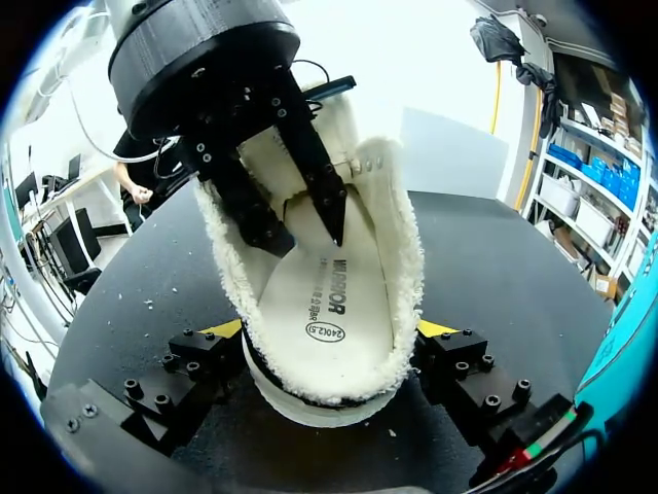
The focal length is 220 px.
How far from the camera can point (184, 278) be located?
14.5cm

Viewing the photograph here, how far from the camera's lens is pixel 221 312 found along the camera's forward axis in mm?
124

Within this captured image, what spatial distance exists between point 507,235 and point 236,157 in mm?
346

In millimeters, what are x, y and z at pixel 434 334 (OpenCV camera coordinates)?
(43, 38, 78)

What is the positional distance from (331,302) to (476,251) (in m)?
0.187

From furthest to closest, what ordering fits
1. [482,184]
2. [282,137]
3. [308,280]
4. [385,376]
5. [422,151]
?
[482,184], [422,151], [308,280], [282,137], [385,376]

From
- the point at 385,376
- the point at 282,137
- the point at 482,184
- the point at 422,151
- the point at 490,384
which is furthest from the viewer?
the point at 482,184

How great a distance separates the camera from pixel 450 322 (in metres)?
0.127

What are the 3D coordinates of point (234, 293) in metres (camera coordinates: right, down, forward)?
(-0.039, 0.020, 0.082)

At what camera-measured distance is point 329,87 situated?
100 mm

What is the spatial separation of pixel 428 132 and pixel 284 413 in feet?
1.232

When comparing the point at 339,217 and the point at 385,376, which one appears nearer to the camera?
the point at 385,376

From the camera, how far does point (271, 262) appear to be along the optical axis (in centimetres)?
13.0

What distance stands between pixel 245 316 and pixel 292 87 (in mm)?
109

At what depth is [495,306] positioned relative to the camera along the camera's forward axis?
0.136 m

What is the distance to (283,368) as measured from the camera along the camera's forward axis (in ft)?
0.222

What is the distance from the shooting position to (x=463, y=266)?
18.0cm

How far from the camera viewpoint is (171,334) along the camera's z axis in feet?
0.334

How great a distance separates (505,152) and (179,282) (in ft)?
1.883

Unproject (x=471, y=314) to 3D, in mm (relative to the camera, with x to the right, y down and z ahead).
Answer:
(106, 53, 132)

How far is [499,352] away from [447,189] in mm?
327

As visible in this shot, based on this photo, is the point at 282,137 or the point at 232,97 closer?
the point at 232,97

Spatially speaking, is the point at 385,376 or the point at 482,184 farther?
the point at 482,184
